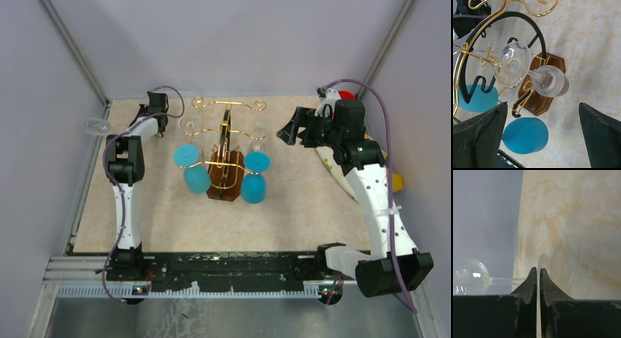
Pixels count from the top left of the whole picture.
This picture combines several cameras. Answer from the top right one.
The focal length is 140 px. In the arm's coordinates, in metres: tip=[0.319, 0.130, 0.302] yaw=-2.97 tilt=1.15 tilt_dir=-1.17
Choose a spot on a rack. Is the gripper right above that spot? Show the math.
Rack: pixel (542, 103)
Spot straight below the gripper: (589, 111)
Gap right in the picture ≈ -0.150 m
Gap up in the picture ≈ 0.028 m
Picture right, in the arm's axes = (cos(yaw), sin(yaw)) = (cos(-2.97), sin(-2.97)) = (-0.985, -0.171)
Picture up, in the arm's axes = (-sin(yaw), cos(yaw)) = (0.171, -0.985)
Move = gap right × picture right + gap up × picture up = -0.150 × (-0.985, -0.171) + 0.028 × (0.171, -0.985) = (0.153, -0.002) m
Target = tip + move = (0.319, 0.130) + (0.153, -0.002) = (0.472, 0.128) m
Distance to move = √(0.153² + (-0.002)²) = 0.153 m
Lined up (within 0.02 m)? 0.153 ≥ 0.02, so no
